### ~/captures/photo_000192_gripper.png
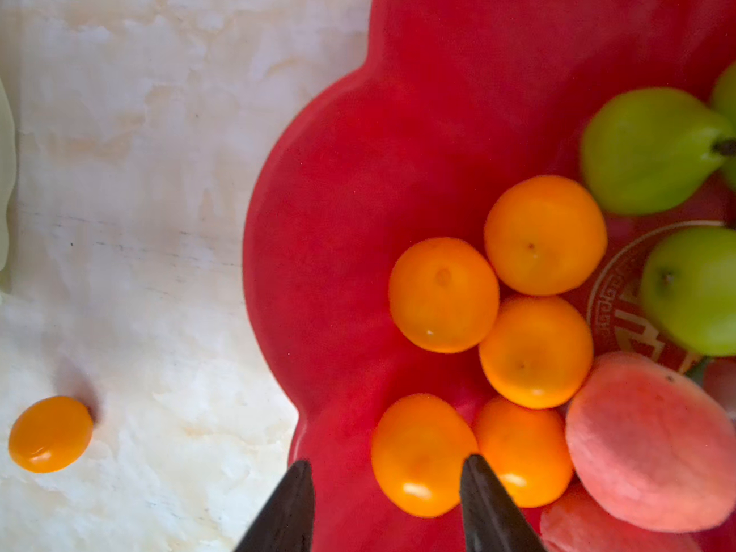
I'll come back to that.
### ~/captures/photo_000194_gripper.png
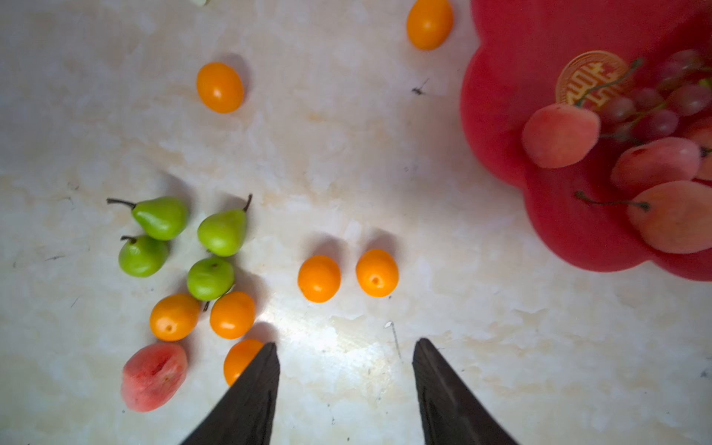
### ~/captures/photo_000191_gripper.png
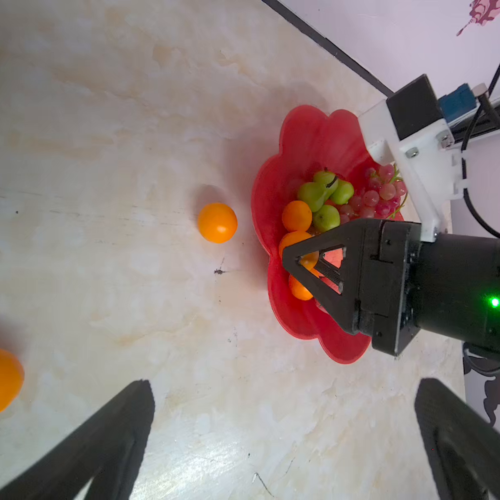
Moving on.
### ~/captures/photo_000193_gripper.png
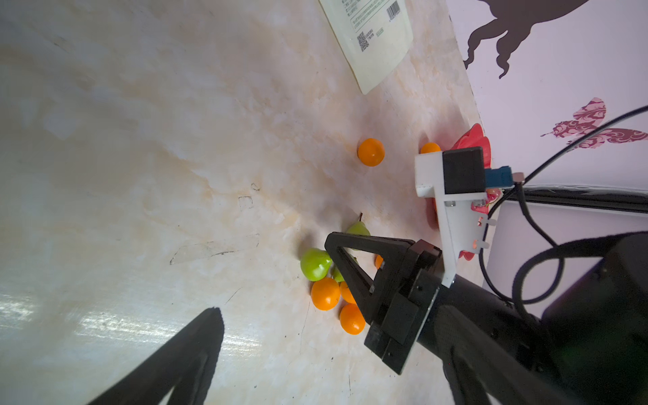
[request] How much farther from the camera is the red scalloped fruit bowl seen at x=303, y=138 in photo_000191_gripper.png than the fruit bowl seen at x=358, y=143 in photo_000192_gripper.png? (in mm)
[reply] 199 mm.
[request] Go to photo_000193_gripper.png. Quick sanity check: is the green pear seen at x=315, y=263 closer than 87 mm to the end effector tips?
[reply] No.
